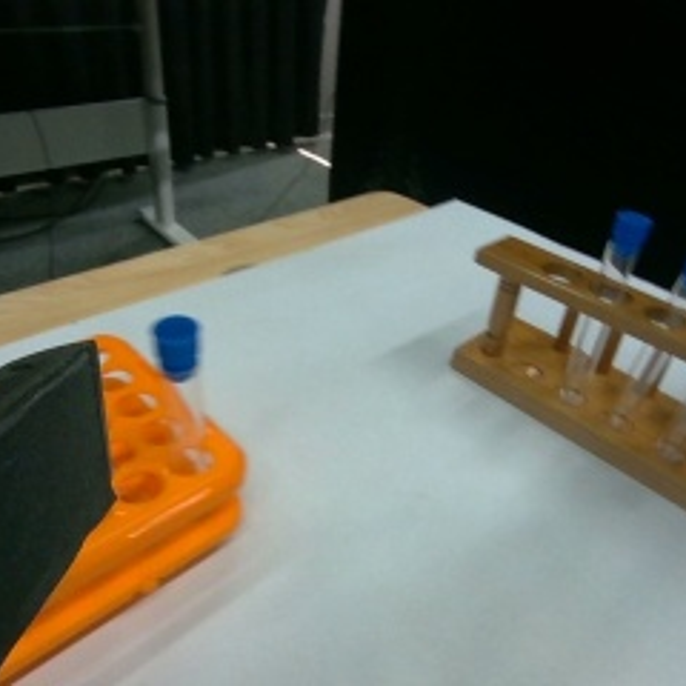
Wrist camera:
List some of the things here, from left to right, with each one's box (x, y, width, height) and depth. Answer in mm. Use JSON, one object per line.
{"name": "test tube with blue cap", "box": [151, 314, 61, 158], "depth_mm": 210}
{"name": "test tube with blue cap", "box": [560, 209, 92, 197], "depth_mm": 304}

